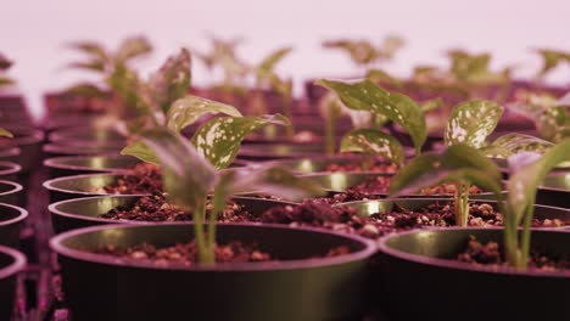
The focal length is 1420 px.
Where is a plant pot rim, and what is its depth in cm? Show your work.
Position in the image: (218, 266)
Endpoints: (50, 245), (374, 252)
Apparent span = √((374 − 50)² + (252 − 245)²) = 324 px
Physical span ≈ 11.7 cm
Depth = focal length × physical span / apparent span = 1420 × 11.7 / 324 = 51.3 cm
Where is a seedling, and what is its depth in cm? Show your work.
Position in the image: (206, 179)
Endpoints: (141, 141), (319, 192)
Apparent span = √((319 − 141)² + (192 − 141)²) = 185 px
Physical span ≈ 6.7 cm
Depth = focal length × physical span / apparent span = 1420 × 6.7 / 185 = 51.4 cm
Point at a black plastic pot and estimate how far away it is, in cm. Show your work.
Position in the image: (106, 203)
Endpoints: (52, 213), (294, 203)
Apparent span = √((294 − 52)² + (213 − 203)²) = 242 px
Physical span ≈ 10.7 cm
Depth = focal length × physical span / apparent span = 1420 × 10.7 / 242 = 62.8 cm
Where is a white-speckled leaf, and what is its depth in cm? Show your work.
Position in the image: (383, 106)
Endpoints: (318, 80), (425, 128)
Apparent span = √((425 − 318)² + (128 − 80)²) = 117 px
Physical span ≈ 5.5 cm
Depth = focal length × physical span / apparent span = 1420 × 5.5 / 117 = 66.8 cm
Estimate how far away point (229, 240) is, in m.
0.555
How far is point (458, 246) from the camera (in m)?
0.560
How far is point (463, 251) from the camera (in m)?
0.561
